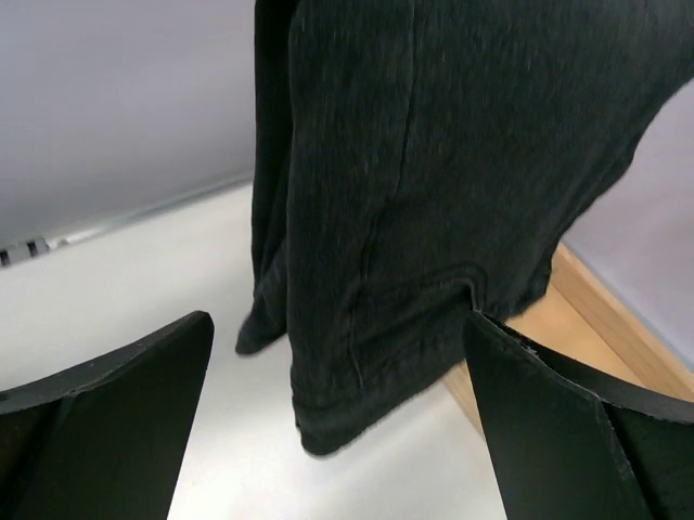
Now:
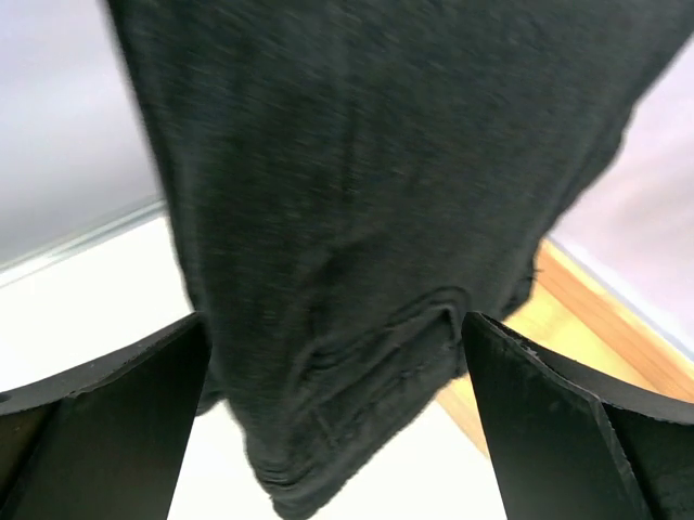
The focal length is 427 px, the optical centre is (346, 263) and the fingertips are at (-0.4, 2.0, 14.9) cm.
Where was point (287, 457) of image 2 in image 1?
[326, 379]
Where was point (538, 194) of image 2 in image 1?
[550, 190]
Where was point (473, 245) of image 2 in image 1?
[493, 227]
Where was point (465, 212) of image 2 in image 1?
[488, 195]
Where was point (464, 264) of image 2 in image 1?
[485, 244]
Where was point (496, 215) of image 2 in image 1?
[513, 202]
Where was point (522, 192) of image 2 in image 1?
[535, 186]
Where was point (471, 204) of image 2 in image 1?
[492, 188]
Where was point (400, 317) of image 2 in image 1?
[431, 280]
